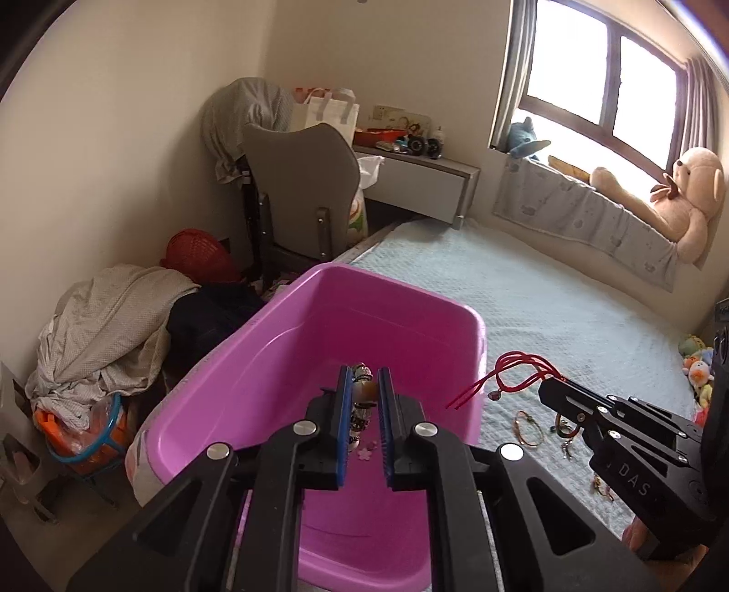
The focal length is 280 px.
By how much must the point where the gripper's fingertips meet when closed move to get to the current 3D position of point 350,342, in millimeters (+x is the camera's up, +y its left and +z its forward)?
(-27, 24, 336)

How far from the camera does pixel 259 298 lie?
89.4cm

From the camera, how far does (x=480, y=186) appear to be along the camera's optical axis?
3.968 feet

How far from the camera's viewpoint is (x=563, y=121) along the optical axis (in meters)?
1.201

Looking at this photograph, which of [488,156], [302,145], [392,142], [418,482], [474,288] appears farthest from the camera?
[488,156]

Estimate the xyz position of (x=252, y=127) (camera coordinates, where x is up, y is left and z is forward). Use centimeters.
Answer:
(55.4, 35.0, 69.0)

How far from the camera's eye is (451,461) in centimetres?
6.2

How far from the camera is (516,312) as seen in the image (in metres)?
0.708

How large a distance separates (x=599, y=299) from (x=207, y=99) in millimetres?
1870

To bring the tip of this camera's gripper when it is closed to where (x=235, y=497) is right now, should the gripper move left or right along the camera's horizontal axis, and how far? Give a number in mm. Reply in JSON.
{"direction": "left", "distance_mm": 35}

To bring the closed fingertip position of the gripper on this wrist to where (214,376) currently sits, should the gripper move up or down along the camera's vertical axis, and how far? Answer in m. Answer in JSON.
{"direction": "down", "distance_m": 0.034}

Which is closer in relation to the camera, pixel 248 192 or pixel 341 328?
pixel 341 328

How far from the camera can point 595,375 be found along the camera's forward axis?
540 millimetres

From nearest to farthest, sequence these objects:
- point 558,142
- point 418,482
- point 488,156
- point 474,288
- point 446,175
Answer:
point 418,482, point 474,288, point 446,175, point 488,156, point 558,142

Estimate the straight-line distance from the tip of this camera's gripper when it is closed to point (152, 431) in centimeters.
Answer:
19.4

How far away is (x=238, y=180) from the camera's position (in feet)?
3.256

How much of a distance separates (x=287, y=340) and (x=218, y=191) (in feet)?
3.593

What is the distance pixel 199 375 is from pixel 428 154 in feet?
3.662

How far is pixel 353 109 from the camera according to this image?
0.832m

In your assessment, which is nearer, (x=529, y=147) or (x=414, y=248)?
(x=414, y=248)

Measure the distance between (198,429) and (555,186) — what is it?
58.22 inches

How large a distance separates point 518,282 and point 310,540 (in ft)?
3.011

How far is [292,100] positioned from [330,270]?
101.3 centimetres

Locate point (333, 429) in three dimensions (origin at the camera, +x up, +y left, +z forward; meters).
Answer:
(-0.038, 0.010, 0.079)

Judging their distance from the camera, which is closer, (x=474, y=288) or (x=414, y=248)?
(x=474, y=288)

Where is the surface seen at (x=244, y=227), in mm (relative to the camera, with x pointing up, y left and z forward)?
(413, 633, 1342)

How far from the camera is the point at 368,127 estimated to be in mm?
1279
